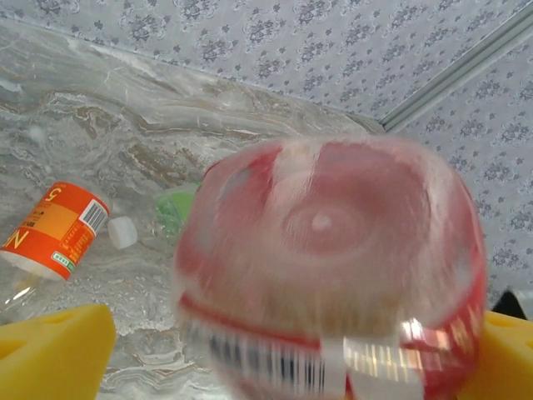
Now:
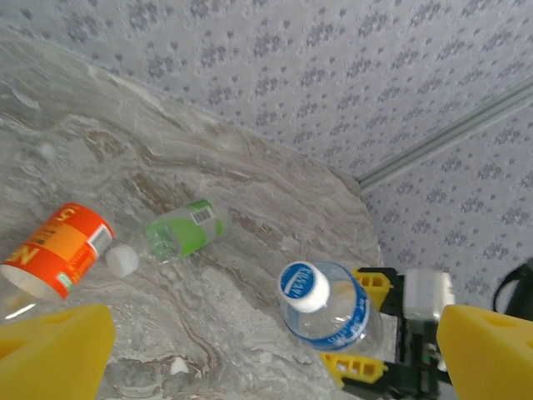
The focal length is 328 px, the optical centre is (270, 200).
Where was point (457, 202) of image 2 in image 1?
[496, 131]
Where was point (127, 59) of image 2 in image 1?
[108, 25]
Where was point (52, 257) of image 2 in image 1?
[44, 238]
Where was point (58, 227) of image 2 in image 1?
[46, 208]
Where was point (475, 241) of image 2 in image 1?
[520, 172]
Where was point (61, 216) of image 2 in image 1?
[49, 196]
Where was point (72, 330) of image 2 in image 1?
on the gripper
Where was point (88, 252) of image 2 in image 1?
[82, 229]
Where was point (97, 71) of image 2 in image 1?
[79, 43]
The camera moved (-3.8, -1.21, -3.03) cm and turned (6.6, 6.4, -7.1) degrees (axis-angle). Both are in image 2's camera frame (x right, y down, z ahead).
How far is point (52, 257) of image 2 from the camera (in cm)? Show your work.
Same point in image 1: (44, 238)
Lens distortion: small
Corrected for the turn = (44, 238) rotated by (-6.6, -6.4, 7.1) degrees = (-25, 248)
Disparity in x = -25 - 52 = -77 px
Pixels from centre = -25 - 270 = -295 px
Depth = (focal length · move right - pixels from centre · move ahead) / disparity = (328 · (-3.8) - (-295) · (-3.03)) / (-77) = (-1246.4 - 893.85) / (-77) = -2140.25 / (-77) = 27.8 cm
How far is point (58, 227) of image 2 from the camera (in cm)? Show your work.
Same point in image 1: (46, 208)
Lens distortion: small
Corrected for the turn = (46, 208) rotated by (-6.6, -6.4, 7.1) degrees = (-15, 215)
Disparity in x = -15 - 58 = -73 px
Pixels from centre = -15 - 270 = -285 px
Depth = (focal length · move right - pixels from centre · move ahead) / disparity = (328 · (-3.8) - (-285) · (-3.03)) / (-73) = (-1246.4 - 863.55) / (-73) = -2109.95 / (-73) = 28.9 cm
